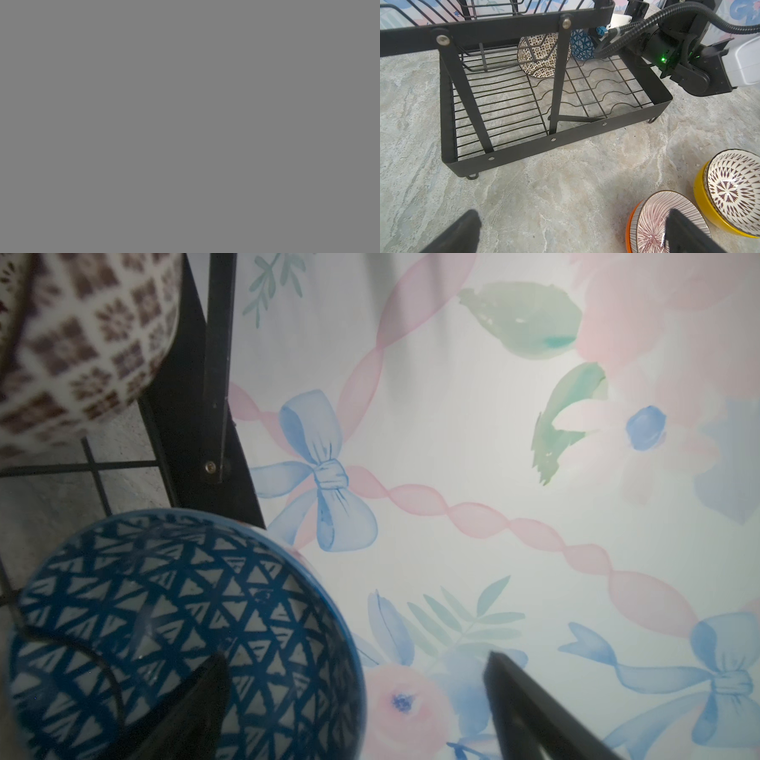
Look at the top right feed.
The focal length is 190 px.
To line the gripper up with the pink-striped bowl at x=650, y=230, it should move 11.6 centimetres to the right and 18.6 centimetres down.
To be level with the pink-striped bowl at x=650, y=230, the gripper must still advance 11.4 centimetres.
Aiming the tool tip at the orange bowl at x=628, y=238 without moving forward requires 7.4 centimetres to the right and 16.5 centimetres down.
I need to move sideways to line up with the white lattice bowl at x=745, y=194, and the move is 29.0 centimetres to the right.
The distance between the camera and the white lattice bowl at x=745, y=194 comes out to 31.9 centimetres.
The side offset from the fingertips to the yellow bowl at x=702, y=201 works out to 20.8 centimetres to the right.
